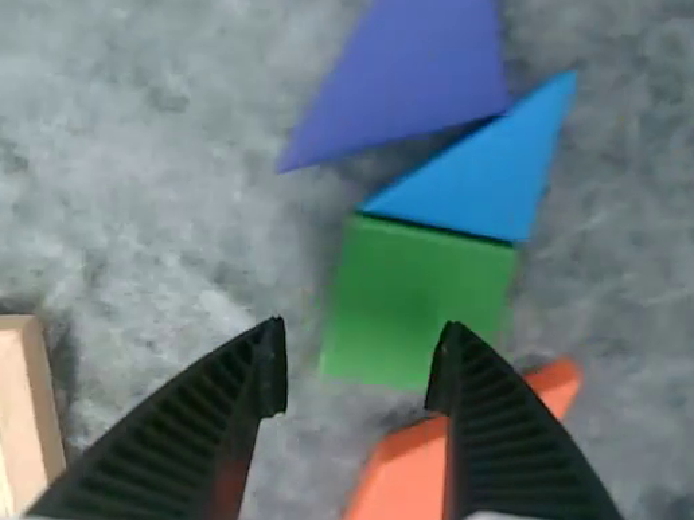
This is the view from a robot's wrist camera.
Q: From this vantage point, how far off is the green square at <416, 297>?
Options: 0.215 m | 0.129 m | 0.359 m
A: 0.129 m
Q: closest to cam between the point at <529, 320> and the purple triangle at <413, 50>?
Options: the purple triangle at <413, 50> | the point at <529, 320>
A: the purple triangle at <413, 50>
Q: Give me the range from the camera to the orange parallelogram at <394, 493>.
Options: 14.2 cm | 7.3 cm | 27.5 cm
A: 14.2 cm
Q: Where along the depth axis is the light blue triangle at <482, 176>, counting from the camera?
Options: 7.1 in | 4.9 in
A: 4.9 in
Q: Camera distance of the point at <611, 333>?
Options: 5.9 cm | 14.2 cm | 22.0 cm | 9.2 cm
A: 14.2 cm
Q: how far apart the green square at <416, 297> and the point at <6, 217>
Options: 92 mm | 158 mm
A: 92 mm
